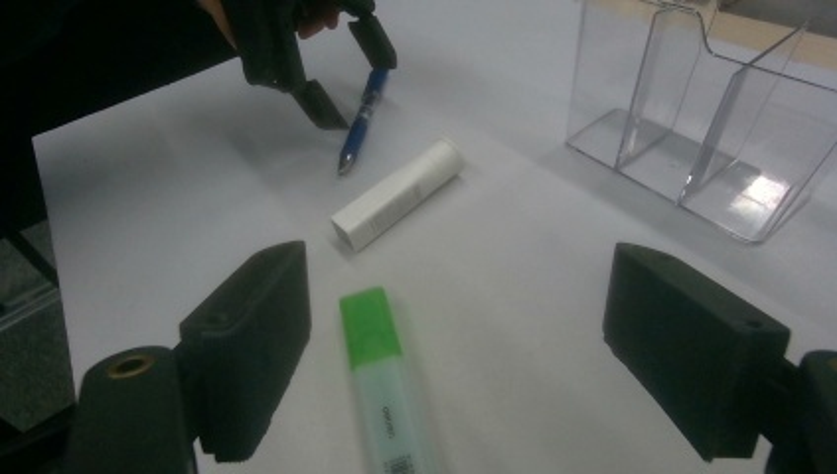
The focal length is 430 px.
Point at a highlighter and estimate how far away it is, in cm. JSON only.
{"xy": [399, 447], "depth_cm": 16.4}
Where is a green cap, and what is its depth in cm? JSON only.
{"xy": [374, 344], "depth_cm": 19.4}
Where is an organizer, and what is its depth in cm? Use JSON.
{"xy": [705, 113], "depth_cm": 19.9}
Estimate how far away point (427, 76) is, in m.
0.373
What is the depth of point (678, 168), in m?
0.227
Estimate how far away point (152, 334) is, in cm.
23.2
